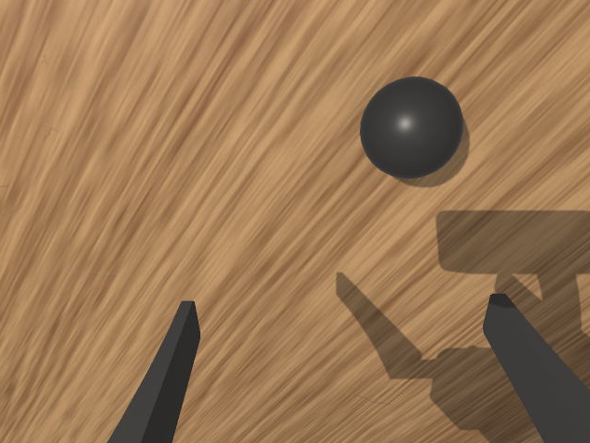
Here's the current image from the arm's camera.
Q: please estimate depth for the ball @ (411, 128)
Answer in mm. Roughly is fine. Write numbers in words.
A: One hundred forty-three millimetres
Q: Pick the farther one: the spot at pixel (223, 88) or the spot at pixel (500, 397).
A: The spot at pixel (500, 397)
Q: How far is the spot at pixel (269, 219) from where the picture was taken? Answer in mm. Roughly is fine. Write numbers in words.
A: Two hundred four millimetres
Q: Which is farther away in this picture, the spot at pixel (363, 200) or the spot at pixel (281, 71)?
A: The spot at pixel (363, 200)
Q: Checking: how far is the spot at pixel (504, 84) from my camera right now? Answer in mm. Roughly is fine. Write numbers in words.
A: One hundred seventy-three millimetres
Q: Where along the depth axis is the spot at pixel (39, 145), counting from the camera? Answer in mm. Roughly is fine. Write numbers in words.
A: One hundred eighty-six millimetres
